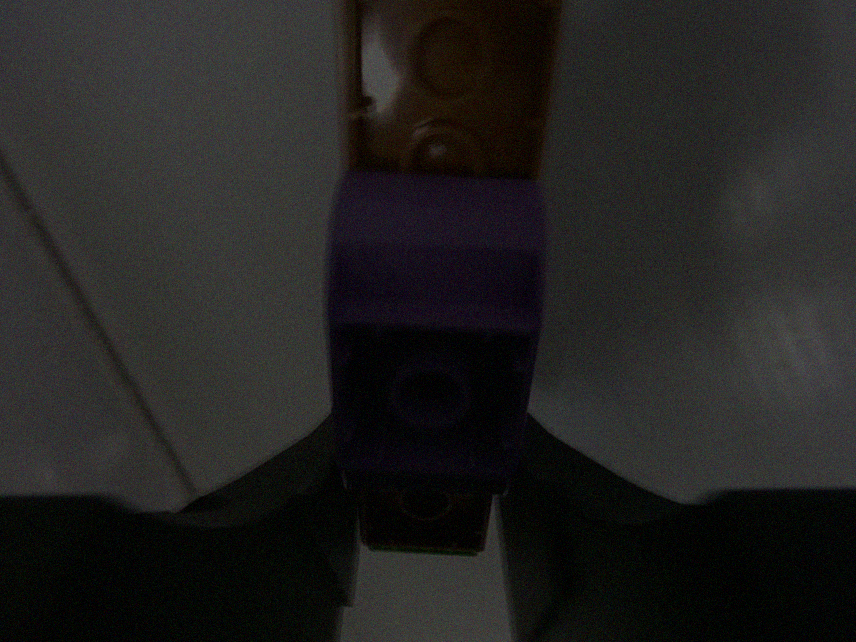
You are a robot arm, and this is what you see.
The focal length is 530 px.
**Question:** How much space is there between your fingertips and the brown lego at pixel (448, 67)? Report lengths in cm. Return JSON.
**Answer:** {"estimate_cm": 9.4}

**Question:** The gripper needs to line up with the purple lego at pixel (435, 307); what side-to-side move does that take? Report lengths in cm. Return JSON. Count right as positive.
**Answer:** {"right_cm": 0.2}

